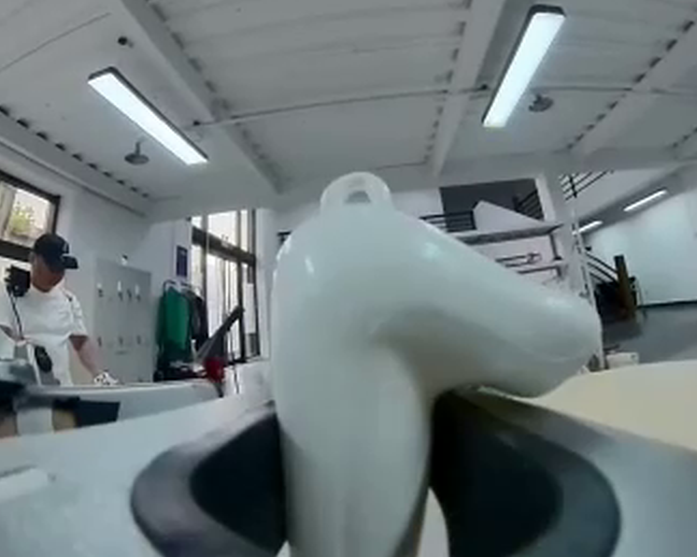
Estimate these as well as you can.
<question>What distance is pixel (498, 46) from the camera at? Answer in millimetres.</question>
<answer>I'd estimate 1797 millimetres.</answer>
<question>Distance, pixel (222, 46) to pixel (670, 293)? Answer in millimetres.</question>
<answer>Roughly 7200 millimetres.</answer>
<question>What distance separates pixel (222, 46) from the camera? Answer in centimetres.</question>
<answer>Its depth is about 169.9 centimetres.</answer>
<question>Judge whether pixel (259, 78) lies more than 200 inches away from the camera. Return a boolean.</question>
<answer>False</answer>
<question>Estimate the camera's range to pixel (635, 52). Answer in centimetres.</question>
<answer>167.1 centimetres or so.</answer>
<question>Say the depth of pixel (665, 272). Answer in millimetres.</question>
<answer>4222 millimetres or so.</answer>
